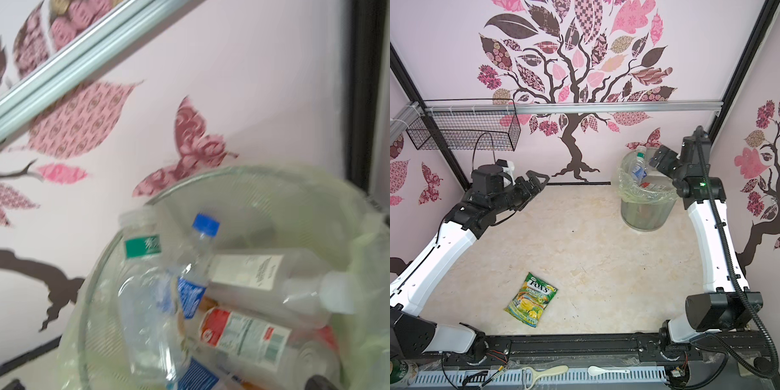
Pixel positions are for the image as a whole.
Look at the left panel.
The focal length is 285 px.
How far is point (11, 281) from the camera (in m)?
0.562
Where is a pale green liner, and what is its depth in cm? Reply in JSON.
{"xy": [387, 271], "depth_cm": 17.9}
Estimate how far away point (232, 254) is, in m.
0.309
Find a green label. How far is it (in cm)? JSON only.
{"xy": [143, 246], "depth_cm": 29.5}
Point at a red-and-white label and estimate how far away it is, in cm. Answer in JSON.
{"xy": [241, 335], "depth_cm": 29.9}
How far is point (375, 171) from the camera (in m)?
0.507
